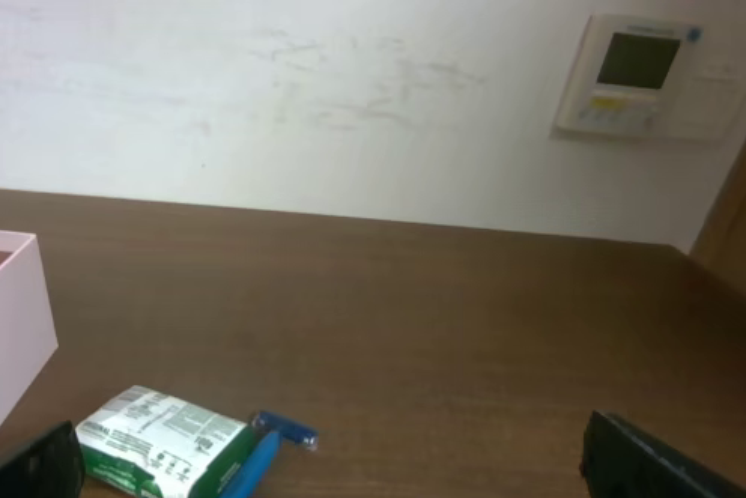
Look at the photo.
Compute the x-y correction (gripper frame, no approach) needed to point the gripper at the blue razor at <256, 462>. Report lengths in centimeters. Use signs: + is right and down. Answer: (-3.2, 13.1)
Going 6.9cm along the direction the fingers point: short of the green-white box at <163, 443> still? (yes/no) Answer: Yes.
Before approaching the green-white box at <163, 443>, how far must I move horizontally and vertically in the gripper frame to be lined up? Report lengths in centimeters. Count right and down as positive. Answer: (-7.9, 11.5)
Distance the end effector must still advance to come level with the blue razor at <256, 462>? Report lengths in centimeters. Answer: 12.2
